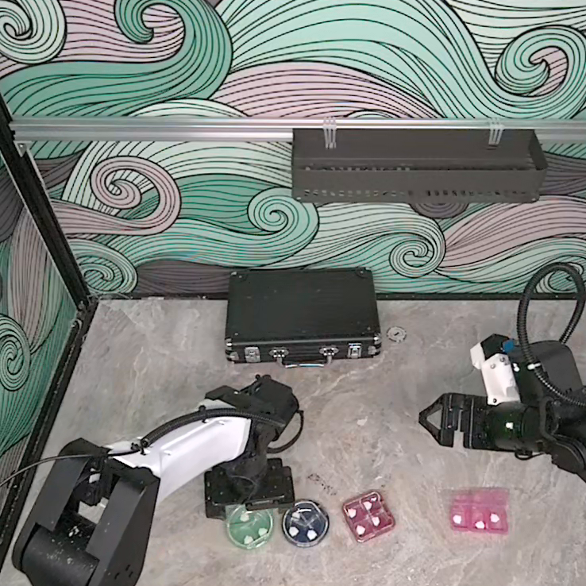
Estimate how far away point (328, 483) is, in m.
0.962
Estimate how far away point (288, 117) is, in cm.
97.3
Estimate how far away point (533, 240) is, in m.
1.184
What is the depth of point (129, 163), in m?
1.039
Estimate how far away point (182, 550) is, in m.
0.889
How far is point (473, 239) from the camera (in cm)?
118.2
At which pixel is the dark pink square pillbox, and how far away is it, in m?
(368, 515), 0.908 m
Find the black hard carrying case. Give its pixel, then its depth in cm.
(313, 319), 113.1 cm
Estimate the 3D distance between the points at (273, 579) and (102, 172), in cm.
77.0
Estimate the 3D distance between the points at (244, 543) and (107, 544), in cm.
44.1
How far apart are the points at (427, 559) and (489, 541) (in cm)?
10.3
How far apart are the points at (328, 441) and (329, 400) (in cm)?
9.1
